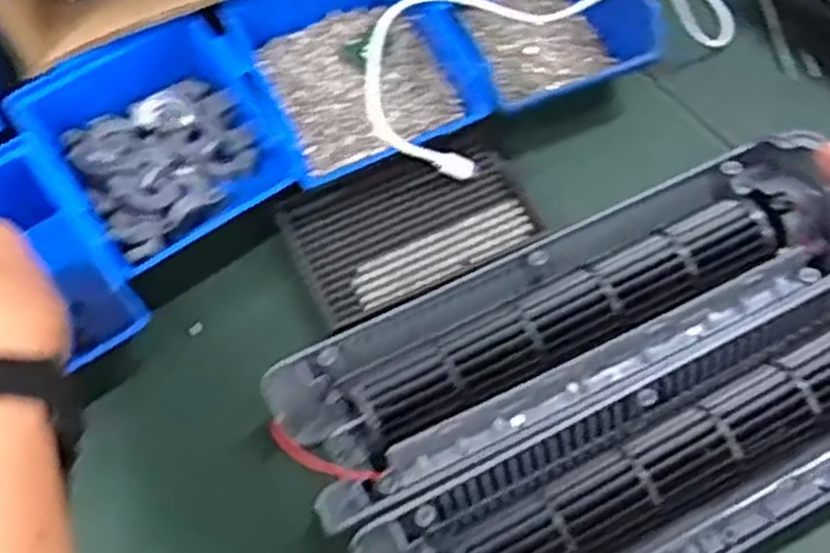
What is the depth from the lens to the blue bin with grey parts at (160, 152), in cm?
51.9
